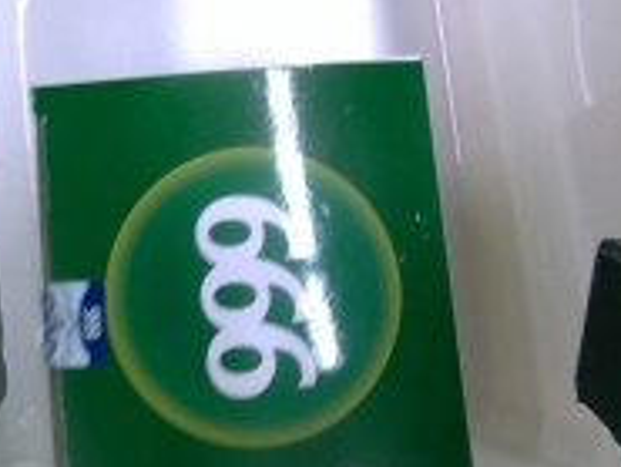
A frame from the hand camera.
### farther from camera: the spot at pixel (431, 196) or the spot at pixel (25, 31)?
The spot at pixel (25, 31).

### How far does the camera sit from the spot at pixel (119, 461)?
128 mm.

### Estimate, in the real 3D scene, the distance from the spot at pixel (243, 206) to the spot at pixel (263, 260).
11 mm.

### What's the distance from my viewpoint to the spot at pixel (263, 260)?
134 mm.

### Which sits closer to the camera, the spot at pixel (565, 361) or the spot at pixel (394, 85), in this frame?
The spot at pixel (394, 85).

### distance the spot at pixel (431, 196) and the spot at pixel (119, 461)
75 mm.

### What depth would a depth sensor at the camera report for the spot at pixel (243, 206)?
135 mm.

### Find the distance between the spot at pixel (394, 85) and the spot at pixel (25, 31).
129 mm.

